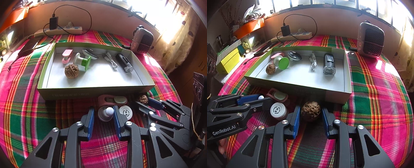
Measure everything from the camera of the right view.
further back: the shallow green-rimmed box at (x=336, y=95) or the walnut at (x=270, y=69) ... The walnut
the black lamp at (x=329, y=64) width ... 1.0 inches
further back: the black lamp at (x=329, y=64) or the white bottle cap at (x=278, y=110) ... The black lamp
